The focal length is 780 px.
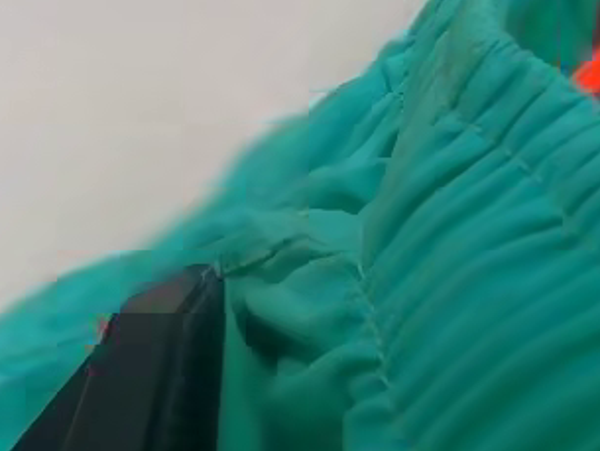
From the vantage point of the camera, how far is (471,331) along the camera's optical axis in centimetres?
6.5

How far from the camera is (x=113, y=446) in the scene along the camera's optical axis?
0.07 metres

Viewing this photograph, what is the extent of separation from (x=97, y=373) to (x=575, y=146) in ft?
0.16

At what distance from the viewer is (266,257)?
10.5cm

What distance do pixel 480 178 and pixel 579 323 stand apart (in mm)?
17

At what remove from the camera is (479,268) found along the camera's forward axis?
2.60 inches

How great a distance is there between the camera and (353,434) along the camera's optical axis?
72 mm

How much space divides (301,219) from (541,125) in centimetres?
4.5

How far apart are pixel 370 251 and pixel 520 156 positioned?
0.066ft

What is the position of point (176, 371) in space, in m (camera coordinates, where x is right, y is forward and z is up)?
(-0.011, 0.072, -0.014)

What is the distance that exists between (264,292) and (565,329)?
45 millimetres

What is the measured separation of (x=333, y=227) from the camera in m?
0.10

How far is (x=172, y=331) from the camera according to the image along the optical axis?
2.95 inches

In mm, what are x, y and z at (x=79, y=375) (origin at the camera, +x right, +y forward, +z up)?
(-21, 74, -14)

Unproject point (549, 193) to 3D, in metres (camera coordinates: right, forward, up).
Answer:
(0.022, 0.066, 0.003)

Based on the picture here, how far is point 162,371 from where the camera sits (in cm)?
7.2

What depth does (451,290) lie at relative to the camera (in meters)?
0.07
